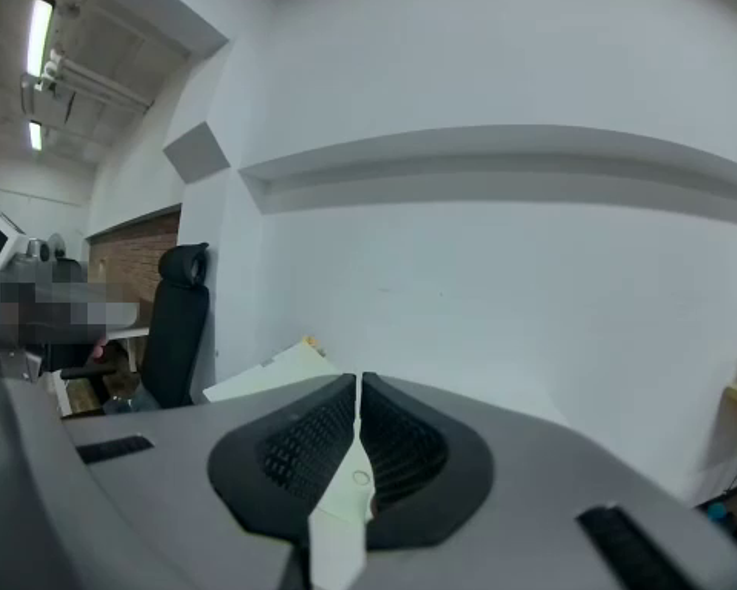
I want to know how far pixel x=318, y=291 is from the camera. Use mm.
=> It's roughly 843 mm from the lens.
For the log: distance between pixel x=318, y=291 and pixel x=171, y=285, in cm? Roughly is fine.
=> About 61 cm.
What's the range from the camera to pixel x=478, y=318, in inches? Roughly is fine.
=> Pixel x=478, y=318 sits about 26 in away.
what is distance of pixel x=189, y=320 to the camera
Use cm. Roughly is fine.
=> Looks like 65 cm.
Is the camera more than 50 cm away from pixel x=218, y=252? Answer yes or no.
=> yes
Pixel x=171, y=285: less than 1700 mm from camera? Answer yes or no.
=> yes
